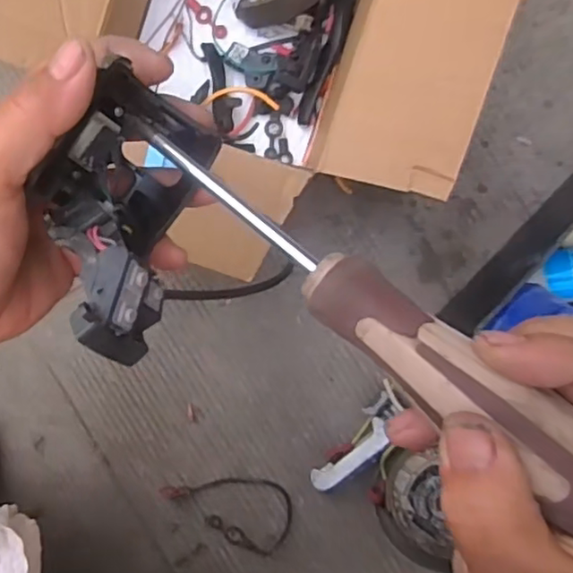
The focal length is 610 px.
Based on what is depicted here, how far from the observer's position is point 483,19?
503mm

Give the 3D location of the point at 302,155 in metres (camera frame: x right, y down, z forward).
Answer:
(0.005, -0.129, 0.644)

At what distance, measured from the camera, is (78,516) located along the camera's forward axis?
61.2 cm

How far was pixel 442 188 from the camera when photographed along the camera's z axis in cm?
51.6

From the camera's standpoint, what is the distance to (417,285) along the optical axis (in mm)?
676

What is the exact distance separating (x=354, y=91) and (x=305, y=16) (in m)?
0.145

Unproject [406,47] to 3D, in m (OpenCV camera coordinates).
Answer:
(0.079, -0.176, 0.503)

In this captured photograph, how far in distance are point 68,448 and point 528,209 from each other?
530mm

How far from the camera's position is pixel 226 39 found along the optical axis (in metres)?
0.639

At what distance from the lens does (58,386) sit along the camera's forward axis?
61.8cm

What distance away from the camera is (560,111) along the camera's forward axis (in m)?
0.692

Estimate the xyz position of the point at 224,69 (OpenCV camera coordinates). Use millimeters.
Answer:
(-72, -215, 627)

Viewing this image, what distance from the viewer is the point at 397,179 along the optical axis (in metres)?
0.519

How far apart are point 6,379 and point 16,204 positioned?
0.485 metres

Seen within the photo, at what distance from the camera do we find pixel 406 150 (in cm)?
51.7

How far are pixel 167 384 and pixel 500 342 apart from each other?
0.484m
